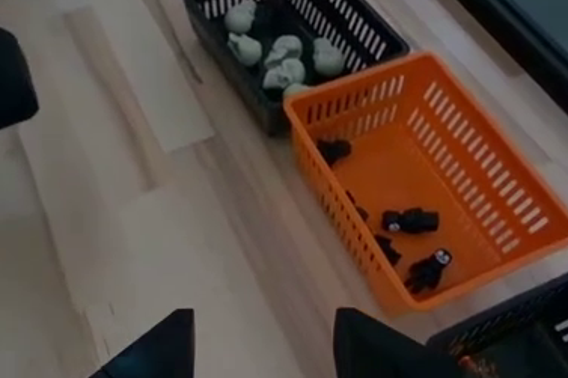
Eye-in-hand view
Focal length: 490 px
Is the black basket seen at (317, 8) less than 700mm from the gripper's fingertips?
Yes.
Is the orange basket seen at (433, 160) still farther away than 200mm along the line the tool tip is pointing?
Yes.
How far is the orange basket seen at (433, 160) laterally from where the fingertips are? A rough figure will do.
Right by 144mm.
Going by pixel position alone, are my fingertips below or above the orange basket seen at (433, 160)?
Below.
